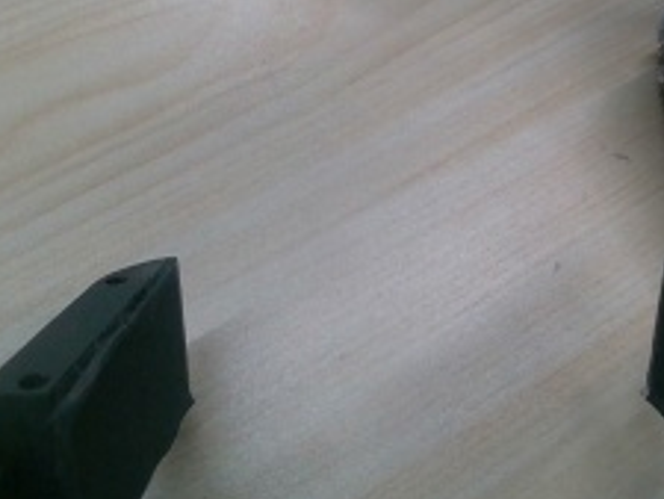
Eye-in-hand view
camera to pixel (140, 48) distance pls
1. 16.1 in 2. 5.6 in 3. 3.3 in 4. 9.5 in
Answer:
2
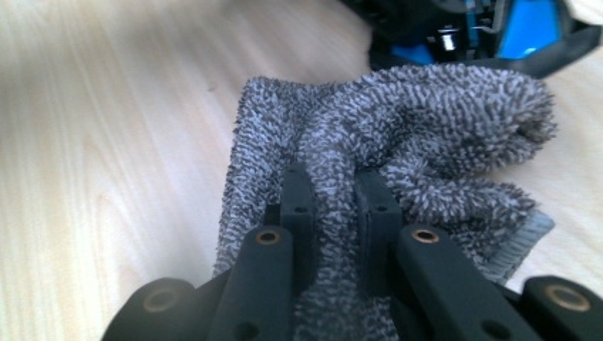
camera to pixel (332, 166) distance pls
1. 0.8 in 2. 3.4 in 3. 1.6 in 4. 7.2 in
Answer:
2
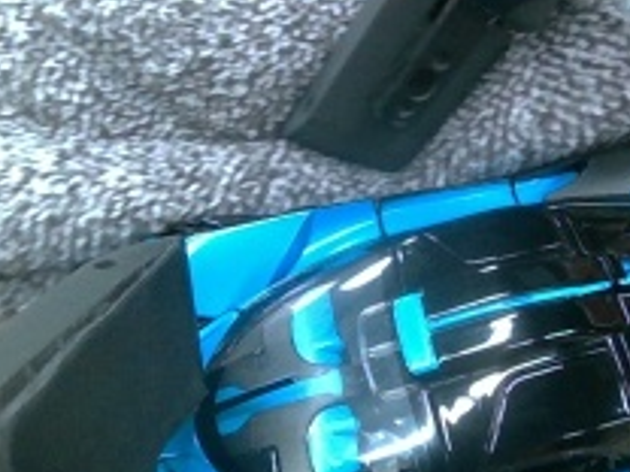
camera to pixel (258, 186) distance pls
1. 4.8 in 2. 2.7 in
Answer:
1
